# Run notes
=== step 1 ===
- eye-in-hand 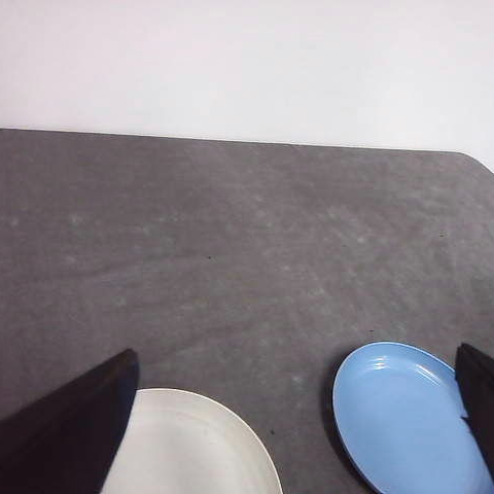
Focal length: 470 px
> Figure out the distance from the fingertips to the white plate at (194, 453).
Roughly 13.6 inches.
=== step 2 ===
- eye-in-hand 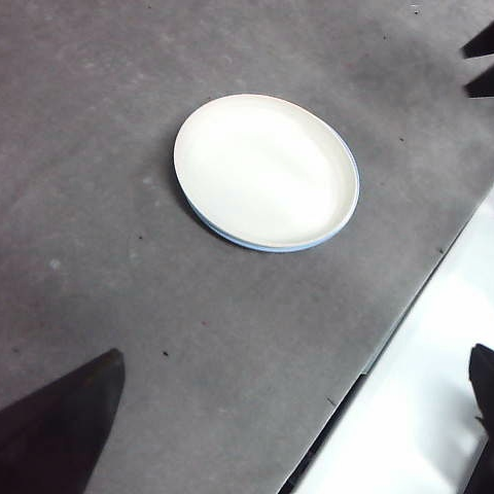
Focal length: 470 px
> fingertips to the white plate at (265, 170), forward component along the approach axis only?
Roughly 17.0 inches ahead of the tips.
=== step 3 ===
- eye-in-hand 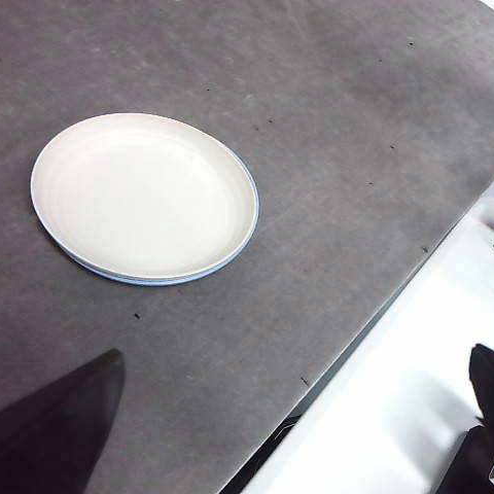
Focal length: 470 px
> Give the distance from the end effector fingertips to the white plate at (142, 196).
Around 15.7 inches to the white plate at (142, 196).
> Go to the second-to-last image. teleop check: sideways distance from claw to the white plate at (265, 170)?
1.5 inches to the left, more or less.
